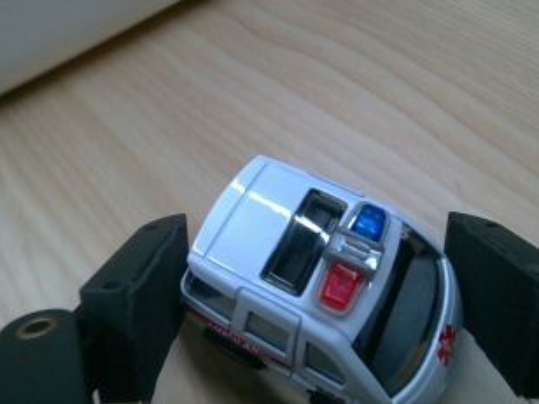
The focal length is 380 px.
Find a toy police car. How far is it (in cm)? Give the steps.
Position in the image: (319, 287)
Edge pixels: (207, 217), (449, 367)
Size in pixels = √((449 - 207)² + (367 - 217)²) = 285 px
Real size ≈ 5.6 cm
Distance from the camera = focal length × real size / size in pixels = 380 × 5.6 / 285 = 7.5 cm
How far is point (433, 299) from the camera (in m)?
0.076
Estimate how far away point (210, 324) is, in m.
0.083
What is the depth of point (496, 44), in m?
0.152
